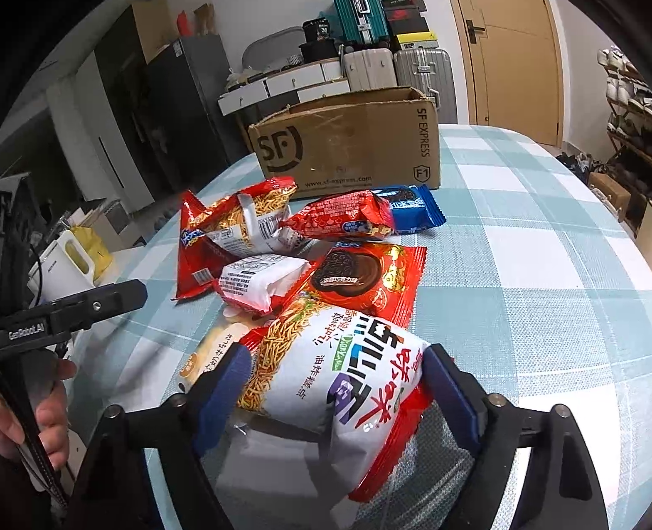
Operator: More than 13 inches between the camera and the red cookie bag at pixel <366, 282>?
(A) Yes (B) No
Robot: (B)
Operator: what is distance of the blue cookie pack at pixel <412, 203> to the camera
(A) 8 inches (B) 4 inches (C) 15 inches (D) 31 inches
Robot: (A)
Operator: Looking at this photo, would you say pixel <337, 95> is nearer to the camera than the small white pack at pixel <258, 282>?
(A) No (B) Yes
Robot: (A)
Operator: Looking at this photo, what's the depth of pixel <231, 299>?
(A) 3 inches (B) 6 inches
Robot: (B)
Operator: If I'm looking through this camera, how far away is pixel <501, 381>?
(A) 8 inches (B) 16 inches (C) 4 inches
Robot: (C)
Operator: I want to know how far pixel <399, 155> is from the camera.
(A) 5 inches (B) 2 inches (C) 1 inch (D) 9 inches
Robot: (D)
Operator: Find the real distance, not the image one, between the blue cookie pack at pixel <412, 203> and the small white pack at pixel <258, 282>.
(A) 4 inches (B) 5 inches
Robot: (B)
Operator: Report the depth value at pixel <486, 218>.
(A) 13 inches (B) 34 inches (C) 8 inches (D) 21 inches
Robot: (C)
